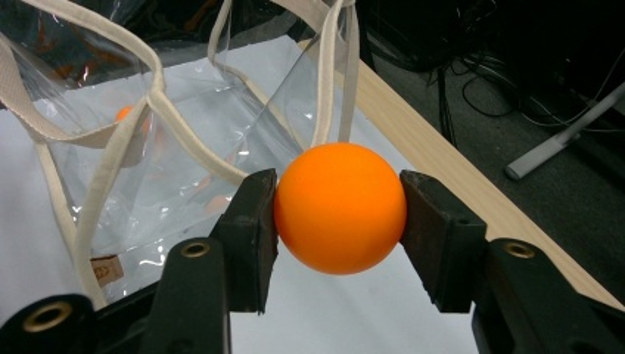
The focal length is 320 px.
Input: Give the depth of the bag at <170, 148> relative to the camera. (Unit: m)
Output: 0.359
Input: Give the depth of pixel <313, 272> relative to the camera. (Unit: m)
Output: 0.303
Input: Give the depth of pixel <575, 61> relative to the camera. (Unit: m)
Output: 1.537
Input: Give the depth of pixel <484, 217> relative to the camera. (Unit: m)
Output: 0.389
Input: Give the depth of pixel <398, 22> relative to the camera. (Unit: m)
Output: 1.540
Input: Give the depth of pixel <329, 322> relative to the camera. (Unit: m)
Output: 0.280
